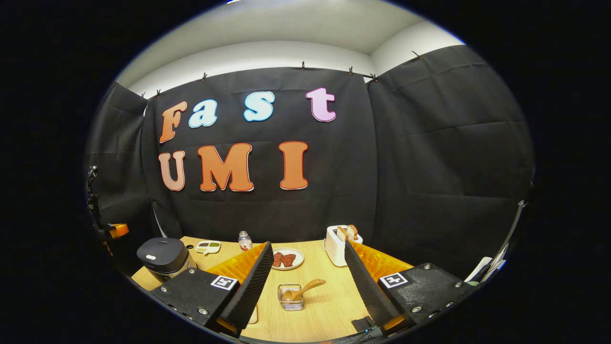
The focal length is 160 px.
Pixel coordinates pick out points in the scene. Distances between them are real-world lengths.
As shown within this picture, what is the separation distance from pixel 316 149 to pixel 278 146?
224 millimetres

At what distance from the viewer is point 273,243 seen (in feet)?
2.705

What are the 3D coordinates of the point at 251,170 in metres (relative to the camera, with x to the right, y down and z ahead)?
(-0.309, -0.027, 0.816)

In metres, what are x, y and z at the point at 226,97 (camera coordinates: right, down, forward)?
(-0.520, -0.562, 0.763)

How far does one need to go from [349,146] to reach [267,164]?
0.509m

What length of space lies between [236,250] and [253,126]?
0.828 meters

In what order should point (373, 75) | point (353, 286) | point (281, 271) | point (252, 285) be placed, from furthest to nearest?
point (373, 75) > point (281, 271) > point (353, 286) > point (252, 285)

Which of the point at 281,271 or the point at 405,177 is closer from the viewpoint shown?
the point at 281,271

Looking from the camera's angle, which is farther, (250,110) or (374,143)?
(374,143)

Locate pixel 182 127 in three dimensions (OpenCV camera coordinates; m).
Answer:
(-0.834, -0.362, 0.722)

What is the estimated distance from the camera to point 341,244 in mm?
545

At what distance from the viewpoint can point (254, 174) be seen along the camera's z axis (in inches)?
32.32

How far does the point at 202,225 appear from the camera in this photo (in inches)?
30.32

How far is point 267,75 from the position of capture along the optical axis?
2.624 feet

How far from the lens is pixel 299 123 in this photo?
33.83 inches

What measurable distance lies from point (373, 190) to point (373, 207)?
0.450 feet

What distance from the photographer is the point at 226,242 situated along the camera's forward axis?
2.642 ft

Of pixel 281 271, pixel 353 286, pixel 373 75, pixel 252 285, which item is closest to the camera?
pixel 252 285

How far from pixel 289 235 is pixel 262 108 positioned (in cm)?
89.2

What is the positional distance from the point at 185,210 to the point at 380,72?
201.8cm

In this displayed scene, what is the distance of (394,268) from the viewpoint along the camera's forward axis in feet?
0.253

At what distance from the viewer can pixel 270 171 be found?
0.839 metres

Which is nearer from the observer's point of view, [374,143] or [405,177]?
[405,177]
